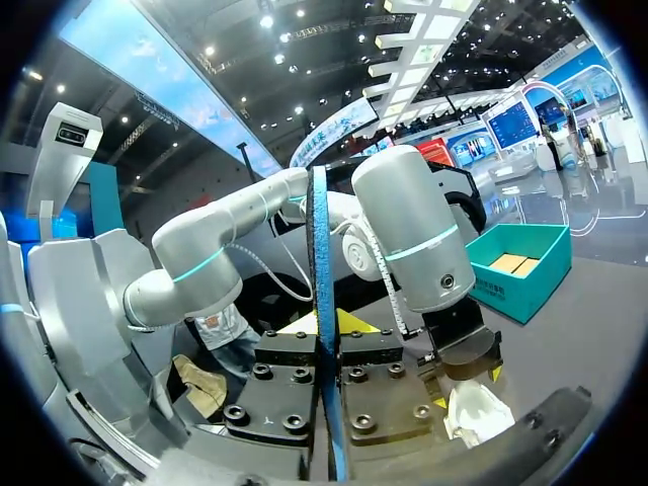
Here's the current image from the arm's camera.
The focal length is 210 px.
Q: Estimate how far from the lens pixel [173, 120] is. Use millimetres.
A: It's 4227 millimetres away.
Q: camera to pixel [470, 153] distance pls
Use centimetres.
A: Its depth is about 571 centimetres.
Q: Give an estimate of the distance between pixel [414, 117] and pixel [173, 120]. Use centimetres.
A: Best guess: 798 centimetres.
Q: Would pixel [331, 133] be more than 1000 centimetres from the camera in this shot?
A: No
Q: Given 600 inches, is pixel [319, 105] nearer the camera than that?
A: Yes
